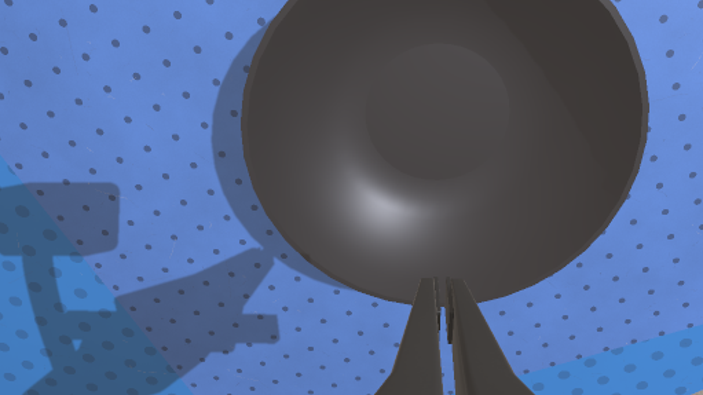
For this frame, decide whether the end effector is aligned with the spot at pixel (498,291) to within 4 cm. Return a boolean.
False
Q: fingertip offset to the bowl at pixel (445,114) in gripper frame? I need it in cm.
0.9 right / 0.8 up / 14.0 forward
Please say distance from gripper finger tip until the spot at pixel (688,171). I need it in cm. Digits only.
21.5
